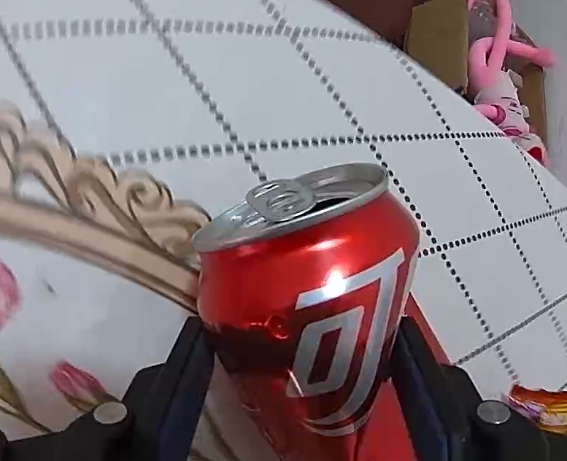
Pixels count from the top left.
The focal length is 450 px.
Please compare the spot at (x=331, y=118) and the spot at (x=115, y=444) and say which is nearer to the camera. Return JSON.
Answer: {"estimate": "spot at (x=115, y=444)"}
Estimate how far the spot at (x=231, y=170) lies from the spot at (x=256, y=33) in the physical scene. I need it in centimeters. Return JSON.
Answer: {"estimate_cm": 7.3}
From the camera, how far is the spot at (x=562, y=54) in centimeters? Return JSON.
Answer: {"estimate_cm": 80.6}
